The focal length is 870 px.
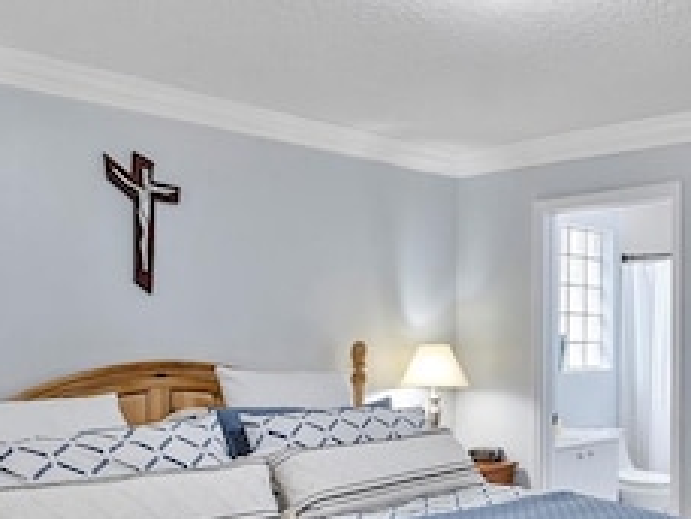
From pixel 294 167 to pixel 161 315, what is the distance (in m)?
0.95

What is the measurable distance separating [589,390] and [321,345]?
2226 millimetres

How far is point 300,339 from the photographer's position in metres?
4.22

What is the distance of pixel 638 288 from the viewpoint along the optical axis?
5812 mm

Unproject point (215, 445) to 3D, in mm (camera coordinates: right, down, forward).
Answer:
(-416, 634, 3059)

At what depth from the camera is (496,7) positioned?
274 centimetres

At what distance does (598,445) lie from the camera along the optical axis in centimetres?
515

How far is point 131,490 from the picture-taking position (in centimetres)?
261

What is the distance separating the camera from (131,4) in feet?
9.65

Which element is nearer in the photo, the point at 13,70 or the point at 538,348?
the point at 13,70

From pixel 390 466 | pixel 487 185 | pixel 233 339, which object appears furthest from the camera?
pixel 487 185

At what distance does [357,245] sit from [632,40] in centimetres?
190

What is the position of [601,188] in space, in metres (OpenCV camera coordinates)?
(1.27, -0.35, 4.18)

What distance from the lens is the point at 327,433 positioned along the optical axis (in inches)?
131

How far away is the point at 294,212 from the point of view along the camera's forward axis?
4259 mm

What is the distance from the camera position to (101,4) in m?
2.96

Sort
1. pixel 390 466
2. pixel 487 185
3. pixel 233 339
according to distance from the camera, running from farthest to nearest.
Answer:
1. pixel 487 185
2. pixel 233 339
3. pixel 390 466

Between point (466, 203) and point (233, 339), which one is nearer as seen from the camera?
point (233, 339)

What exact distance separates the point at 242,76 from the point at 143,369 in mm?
1228

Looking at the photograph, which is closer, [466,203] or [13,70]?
[13,70]

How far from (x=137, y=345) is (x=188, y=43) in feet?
4.03

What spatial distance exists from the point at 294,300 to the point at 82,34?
149 centimetres

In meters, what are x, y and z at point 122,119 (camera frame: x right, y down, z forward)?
(-0.85, -0.54, 3.80)
